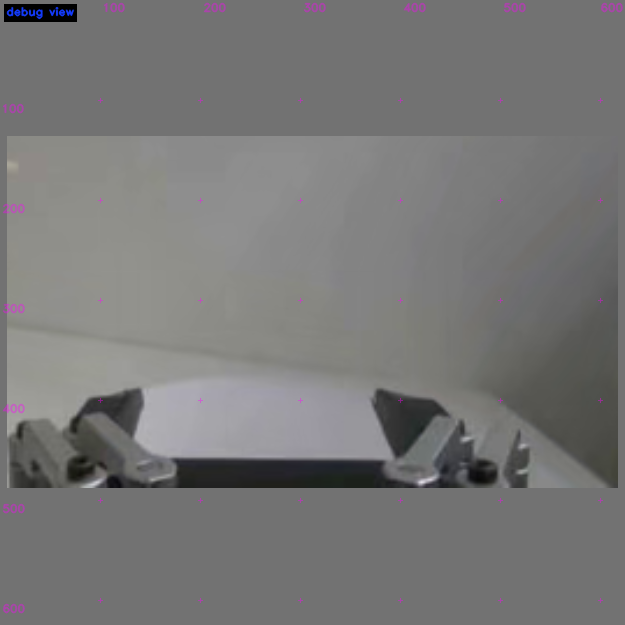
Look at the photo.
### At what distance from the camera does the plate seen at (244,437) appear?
486 mm

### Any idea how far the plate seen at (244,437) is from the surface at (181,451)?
62 mm

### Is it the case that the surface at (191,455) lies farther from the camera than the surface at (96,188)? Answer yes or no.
No

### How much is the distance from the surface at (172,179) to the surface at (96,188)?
88 mm

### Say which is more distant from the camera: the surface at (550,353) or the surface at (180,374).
The surface at (550,353)

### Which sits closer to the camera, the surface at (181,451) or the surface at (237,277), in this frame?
The surface at (181,451)

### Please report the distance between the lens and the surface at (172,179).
676 mm

